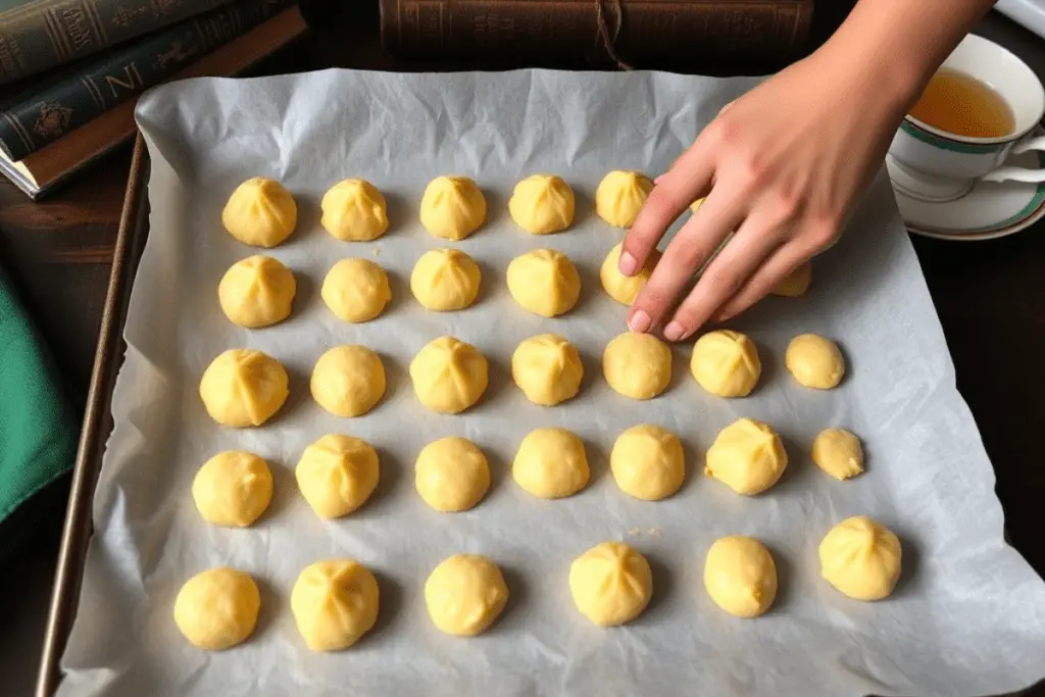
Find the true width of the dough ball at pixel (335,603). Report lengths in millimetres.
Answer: 34 mm
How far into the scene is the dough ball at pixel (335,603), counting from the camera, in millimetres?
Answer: 519 mm
